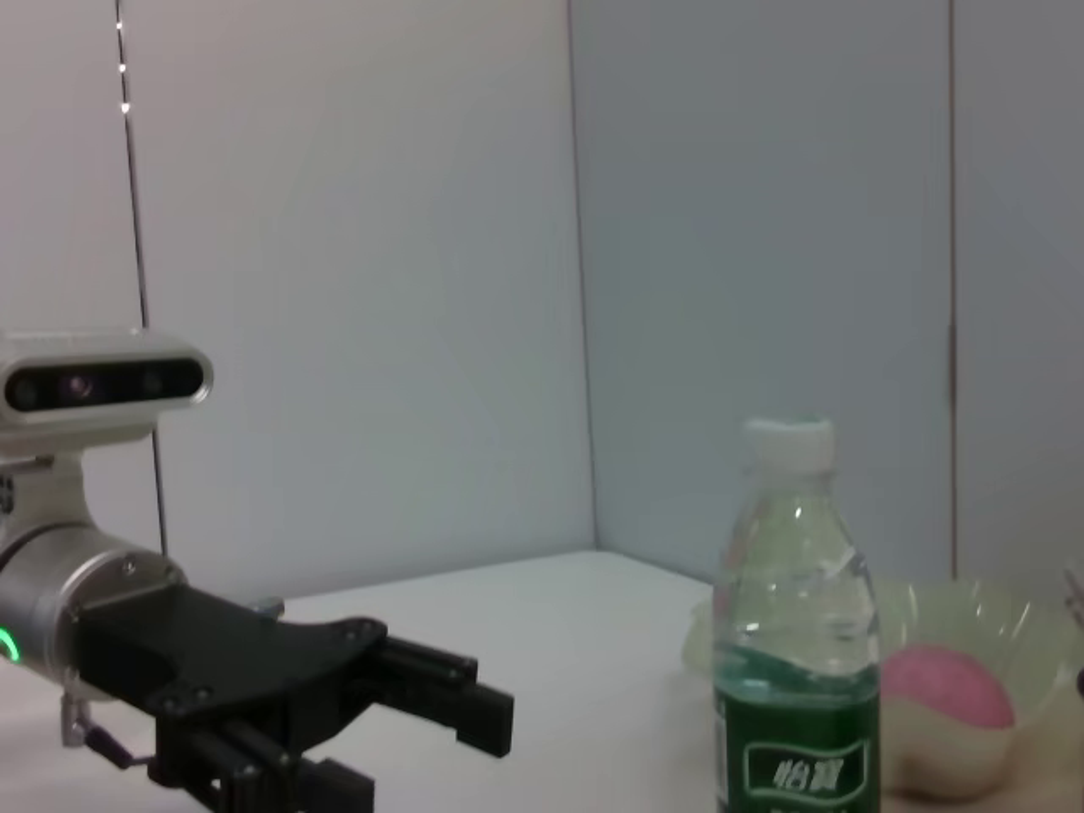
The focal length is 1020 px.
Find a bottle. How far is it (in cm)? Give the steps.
Location: (796, 610)
Edges: (713, 616), (876, 616)
Apparent size = 876 − 713 = 163 px
True size ≈ 5.5 cm
Depth = focal length × true size / apparent size = 1020 × 5.5 / 163 = 34.4 cm
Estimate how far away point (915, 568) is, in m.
0.647
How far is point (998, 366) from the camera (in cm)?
58.1
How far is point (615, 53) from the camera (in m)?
0.865
